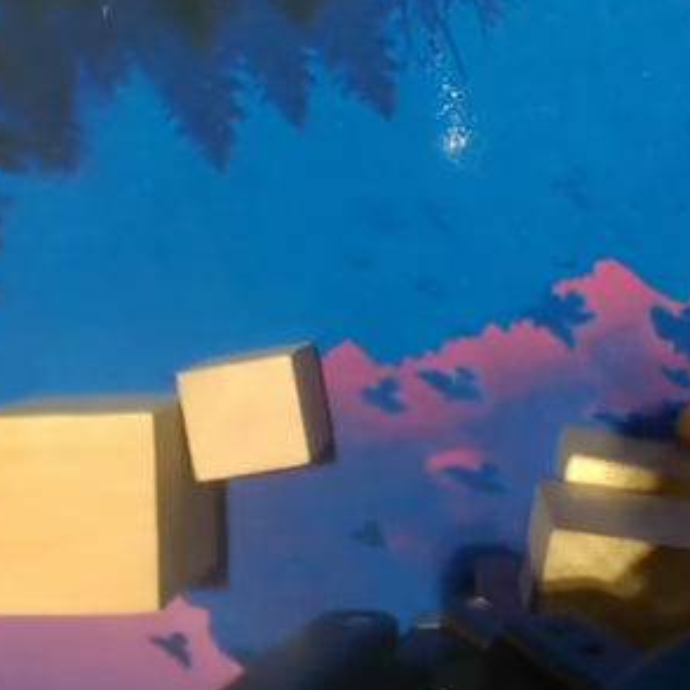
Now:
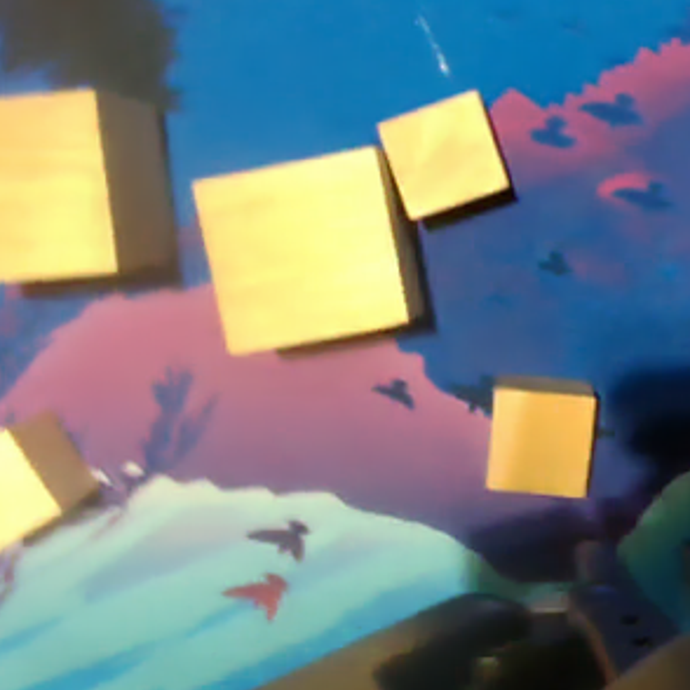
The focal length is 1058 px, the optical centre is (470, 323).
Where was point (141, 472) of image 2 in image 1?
out of view
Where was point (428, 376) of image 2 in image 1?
[211, 635]
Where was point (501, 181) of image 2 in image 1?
[304, 453]
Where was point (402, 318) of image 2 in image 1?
[150, 602]
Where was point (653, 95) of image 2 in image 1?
[496, 373]
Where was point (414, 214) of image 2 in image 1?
[202, 476]
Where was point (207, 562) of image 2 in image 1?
out of view
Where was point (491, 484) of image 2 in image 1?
out of view
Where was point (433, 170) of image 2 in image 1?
[229, 431]
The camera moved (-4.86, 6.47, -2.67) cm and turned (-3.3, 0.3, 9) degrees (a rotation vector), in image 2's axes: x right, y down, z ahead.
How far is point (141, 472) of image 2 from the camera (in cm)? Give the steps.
In image 1: out of view, so can't triangulate
Estimated depth ≈ 34.0 cm
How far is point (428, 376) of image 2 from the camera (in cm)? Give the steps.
In image 1: (211, 635)
Lens distortion: small
Without the rotation = (211, 635) rotated by (3.3, -0.3, -9) degrees = (256, 607)
Disparity in y = 607 - 376 = 231 px
Pixels from centre = 607 - 323 = 284 px
Depth = (focal length * move down - pixels from centre * move ahead) / disparity = (1058 * 6.47 - 284 * (-2.67)) / 231 = (6845.26 - (-758.28)) / 231 = 7603.54 / 231 = 32.9 cm
